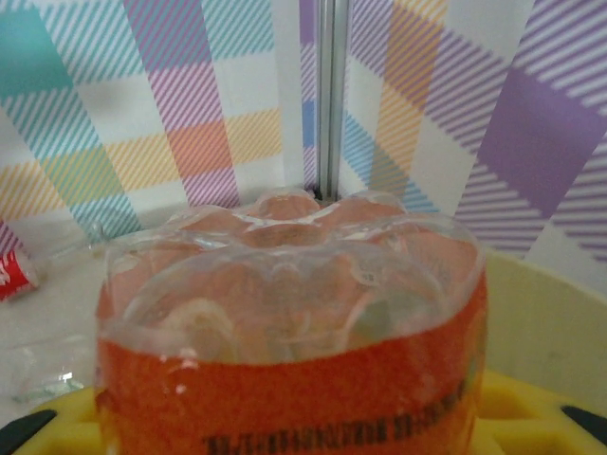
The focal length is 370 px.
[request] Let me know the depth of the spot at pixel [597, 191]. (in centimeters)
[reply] 24.6 centimeters
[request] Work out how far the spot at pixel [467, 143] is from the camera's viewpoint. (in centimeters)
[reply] 35.0 centimeters
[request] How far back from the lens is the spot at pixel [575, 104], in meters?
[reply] 0.245 meters
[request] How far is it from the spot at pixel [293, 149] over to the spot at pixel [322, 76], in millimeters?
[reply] 140 millimeters
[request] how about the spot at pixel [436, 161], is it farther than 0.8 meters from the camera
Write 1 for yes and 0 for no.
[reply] 0
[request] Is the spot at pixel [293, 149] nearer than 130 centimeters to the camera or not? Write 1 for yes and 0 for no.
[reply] 1
